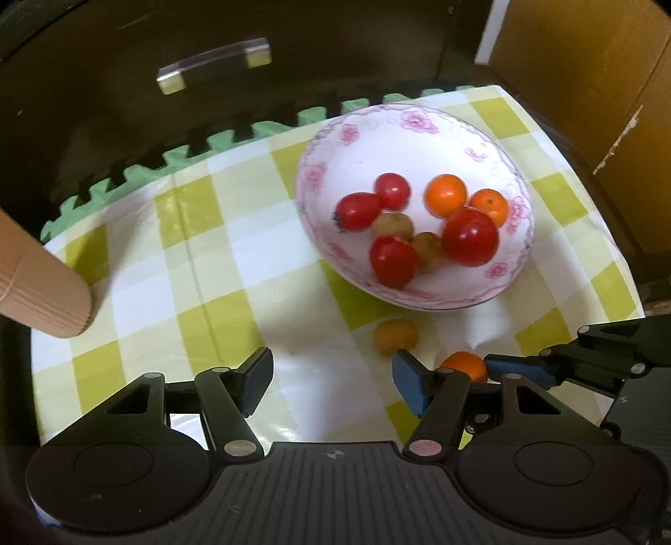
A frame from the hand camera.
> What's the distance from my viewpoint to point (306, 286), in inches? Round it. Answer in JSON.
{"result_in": 9}
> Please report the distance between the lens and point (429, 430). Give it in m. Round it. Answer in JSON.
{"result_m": 0.07}
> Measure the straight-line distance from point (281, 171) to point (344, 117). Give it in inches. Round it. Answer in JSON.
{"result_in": 3}
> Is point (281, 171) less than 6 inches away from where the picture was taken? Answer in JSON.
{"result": false}
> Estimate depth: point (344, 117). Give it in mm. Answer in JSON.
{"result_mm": 234}
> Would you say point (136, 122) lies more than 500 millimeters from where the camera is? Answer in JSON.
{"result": false}
